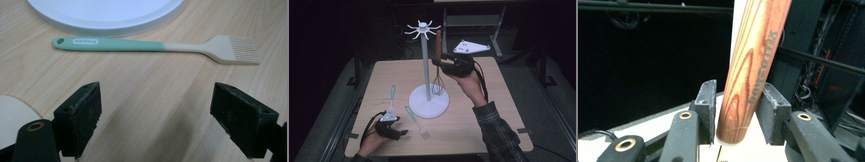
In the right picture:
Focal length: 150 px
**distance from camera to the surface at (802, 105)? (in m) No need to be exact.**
About 1.51 metres

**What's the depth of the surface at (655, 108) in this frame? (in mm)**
About 1191 millimetres

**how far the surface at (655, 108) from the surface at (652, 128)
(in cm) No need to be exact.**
About 77 centimetres

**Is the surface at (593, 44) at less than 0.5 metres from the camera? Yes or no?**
No

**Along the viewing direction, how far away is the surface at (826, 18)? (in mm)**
About 1363 millimetres

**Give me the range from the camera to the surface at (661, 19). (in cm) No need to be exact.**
About 97 centimetres

